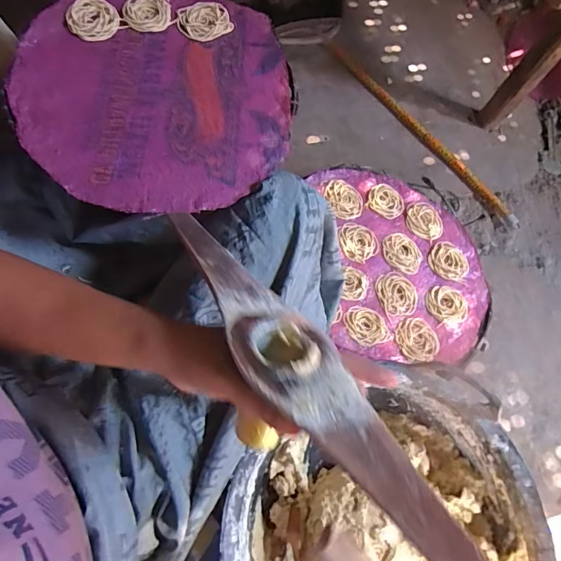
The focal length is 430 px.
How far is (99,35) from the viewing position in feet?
1.658

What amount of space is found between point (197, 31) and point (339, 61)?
0.666 metres

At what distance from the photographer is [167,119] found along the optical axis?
1.576ft

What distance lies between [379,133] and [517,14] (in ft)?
2.313

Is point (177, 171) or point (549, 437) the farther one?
point (549, 437)

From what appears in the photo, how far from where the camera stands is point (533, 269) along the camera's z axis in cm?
95.3

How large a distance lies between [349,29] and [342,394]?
1.166 m

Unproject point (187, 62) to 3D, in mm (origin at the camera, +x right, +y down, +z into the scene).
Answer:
(-120, -282, 517)

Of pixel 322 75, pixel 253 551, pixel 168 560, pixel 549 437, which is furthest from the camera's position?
pixel 322 75

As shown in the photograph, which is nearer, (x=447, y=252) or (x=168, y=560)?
(x=168, y=560)

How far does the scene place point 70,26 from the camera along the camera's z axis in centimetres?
49.3

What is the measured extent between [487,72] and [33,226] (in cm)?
121.1

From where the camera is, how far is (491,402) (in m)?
0.616

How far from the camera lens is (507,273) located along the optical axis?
0.938 meters

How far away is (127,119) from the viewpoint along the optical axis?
18.52 inches

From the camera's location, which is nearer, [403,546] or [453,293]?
[403,546]

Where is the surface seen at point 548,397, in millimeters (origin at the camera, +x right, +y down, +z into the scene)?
(500, 214, 846)

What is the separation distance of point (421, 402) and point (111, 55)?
661mm

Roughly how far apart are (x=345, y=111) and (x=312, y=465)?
771 mm

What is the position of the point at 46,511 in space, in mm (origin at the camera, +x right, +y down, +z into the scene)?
(-144, 140, 273)

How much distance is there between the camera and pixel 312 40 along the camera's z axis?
1.081 metres

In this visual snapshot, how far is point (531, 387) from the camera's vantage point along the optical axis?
2.783 feet

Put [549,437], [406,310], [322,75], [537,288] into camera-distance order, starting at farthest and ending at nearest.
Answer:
[322,75]
[537,288]
[549,437]
[406,310]
